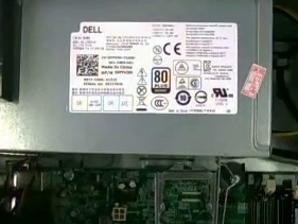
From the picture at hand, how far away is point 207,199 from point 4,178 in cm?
15.3

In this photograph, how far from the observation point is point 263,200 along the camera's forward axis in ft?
1.060

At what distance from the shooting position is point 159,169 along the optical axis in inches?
13.02

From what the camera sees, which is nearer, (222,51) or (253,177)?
(222,51)

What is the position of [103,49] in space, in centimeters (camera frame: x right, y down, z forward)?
(-2.1, -2.9, 19.8)

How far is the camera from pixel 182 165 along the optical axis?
12.85 inches

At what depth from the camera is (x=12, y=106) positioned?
19.4cm

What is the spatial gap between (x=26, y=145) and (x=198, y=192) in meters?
0.173

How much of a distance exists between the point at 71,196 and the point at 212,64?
0.182 metres

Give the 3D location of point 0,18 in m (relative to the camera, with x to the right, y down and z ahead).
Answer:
(-0.066, -0.041, 0.189)

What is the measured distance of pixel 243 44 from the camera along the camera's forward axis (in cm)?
19.8

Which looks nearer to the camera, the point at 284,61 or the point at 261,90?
the point at 261,90

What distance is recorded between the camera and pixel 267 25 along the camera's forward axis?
0.656 ft

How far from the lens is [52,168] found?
1.087ft

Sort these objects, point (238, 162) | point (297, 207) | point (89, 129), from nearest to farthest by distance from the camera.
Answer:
point (89, 129) → point (297, 207) → point (238, 162)

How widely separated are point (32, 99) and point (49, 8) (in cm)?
4.3

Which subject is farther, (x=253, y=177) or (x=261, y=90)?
(x=253, y=177)

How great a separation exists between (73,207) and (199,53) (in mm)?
184

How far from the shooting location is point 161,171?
33.0cm

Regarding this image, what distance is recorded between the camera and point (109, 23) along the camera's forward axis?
19.9 centimetres

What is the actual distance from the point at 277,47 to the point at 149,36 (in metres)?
0.189

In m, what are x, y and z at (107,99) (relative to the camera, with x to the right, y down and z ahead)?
(-0.019, -0.006, 0.195)

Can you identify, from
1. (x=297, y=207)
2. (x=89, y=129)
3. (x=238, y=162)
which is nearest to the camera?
(x=89, y=129)
